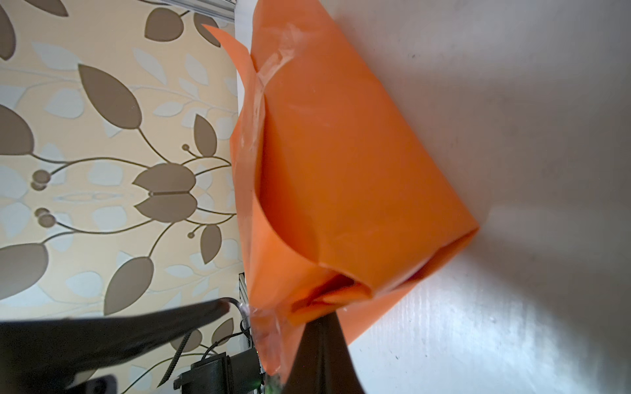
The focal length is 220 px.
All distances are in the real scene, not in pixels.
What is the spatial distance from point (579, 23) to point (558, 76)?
15 millimetres

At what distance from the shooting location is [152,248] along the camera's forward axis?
594 millimetres

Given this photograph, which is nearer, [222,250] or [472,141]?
[472,141]

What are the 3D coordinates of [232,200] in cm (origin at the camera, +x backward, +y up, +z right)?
(-68.5, -2.4, -28.1)

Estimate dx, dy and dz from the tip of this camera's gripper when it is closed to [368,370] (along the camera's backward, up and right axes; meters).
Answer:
(-0.078, -0.080, 0.037)

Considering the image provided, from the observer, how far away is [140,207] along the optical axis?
573 mm

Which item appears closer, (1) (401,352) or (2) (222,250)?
(1) (401,352)

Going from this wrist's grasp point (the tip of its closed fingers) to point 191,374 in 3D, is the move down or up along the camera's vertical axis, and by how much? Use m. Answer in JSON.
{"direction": "down", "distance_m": 0.253}

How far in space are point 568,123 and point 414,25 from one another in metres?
0.09

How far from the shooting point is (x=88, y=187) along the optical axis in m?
0.52

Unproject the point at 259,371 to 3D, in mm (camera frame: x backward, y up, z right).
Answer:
(-428, -328, -124)

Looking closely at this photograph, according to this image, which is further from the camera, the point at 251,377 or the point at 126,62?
the point at 126,62

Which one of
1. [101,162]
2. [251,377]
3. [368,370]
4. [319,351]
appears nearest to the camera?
[319,351]

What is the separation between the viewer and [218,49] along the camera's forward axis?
631 mm

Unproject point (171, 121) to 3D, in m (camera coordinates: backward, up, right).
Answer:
(-0.591, 0.178, -0.407)

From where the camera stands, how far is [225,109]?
0.65 meters

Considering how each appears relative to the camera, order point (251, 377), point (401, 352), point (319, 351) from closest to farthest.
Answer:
point (319, 351)
point (401, 352)
point (251, 377)

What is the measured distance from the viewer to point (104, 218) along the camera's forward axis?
0.54 metres

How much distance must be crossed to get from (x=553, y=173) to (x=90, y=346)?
222mm

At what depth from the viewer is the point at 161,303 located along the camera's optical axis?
0.61 metres

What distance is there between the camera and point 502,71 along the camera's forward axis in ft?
0.29

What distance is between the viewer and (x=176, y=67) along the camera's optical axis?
1.926ft

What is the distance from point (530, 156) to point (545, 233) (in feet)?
0.09

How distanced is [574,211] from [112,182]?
76.4cm

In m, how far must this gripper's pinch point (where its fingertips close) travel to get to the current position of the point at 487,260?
0.08

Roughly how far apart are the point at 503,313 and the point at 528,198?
4.7 cm

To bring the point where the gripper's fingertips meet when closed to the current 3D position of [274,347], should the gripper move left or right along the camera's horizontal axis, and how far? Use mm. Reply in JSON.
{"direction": "left", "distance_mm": 21}
